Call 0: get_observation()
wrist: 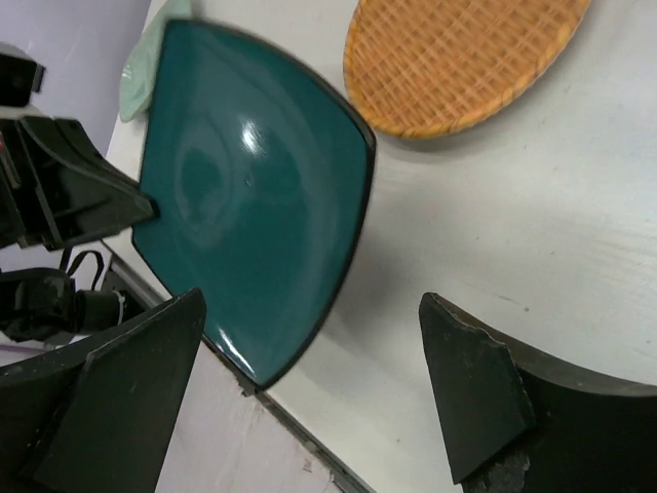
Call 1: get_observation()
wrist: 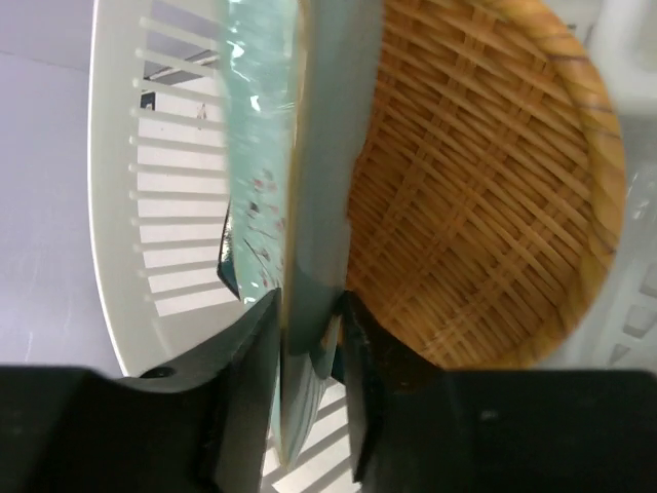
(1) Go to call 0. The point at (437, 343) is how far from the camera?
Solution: about 12.6 cm
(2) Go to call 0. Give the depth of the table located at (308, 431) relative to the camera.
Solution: about 32.5 cm
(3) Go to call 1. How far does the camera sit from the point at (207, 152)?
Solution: about 36.1 cm
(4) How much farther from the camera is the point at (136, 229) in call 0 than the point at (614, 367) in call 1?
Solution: 11.0 cm
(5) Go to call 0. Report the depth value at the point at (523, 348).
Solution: about 9.1 cm
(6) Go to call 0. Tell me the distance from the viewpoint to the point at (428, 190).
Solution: about 28.5 cm
